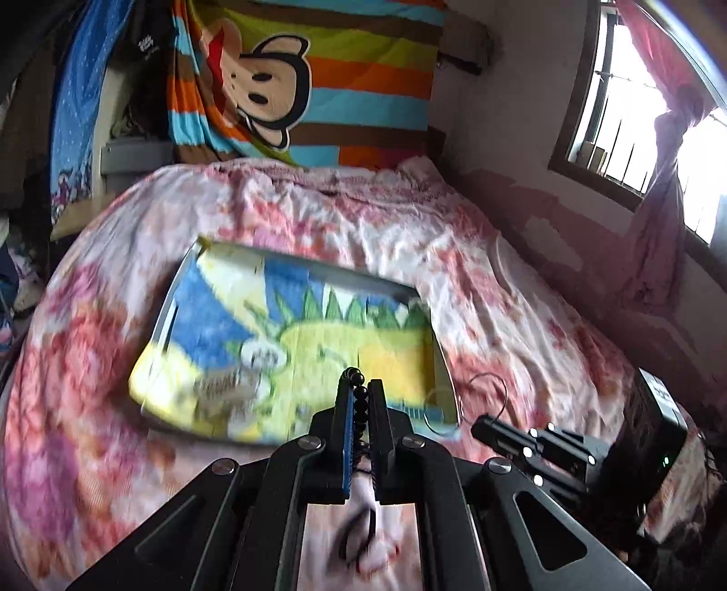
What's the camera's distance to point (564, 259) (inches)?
37.1 inches.

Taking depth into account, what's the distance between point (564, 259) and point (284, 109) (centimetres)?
150.4 centimetres.

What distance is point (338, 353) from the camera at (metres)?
0.351 metres.

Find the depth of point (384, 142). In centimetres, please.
139.0 centimetres.

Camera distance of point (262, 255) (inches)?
14.7 inches.

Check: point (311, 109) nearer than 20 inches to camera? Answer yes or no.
No.

